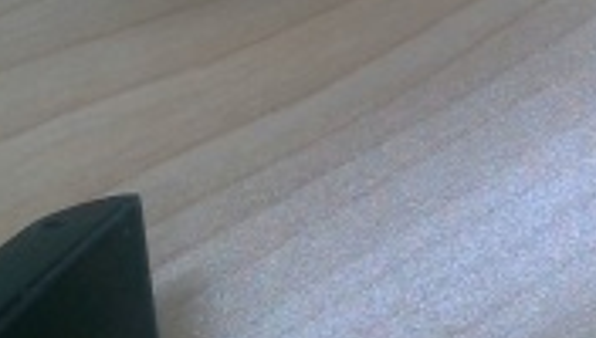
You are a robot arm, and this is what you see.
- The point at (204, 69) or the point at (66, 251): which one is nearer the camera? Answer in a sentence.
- Checking the point at (204, 69) against the point at (66, 251), the one with less depth is the point at (66, 251).
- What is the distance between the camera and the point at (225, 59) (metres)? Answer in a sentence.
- The point at (225, 59) appears at a camera distance of 0.152 m.
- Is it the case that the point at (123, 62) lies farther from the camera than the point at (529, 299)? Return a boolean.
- True
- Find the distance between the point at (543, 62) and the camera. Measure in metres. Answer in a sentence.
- The camera's distance to the point at (543, 62) comes out to 0.140 m.
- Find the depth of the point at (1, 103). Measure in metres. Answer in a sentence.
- From where the picture was taken, the point at (1, 103) is about 0.155 m away.
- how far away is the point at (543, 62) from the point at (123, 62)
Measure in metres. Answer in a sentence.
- The 3D distance between the point at (123, 62) and the point at (543, 62) comes to 0.084 m.
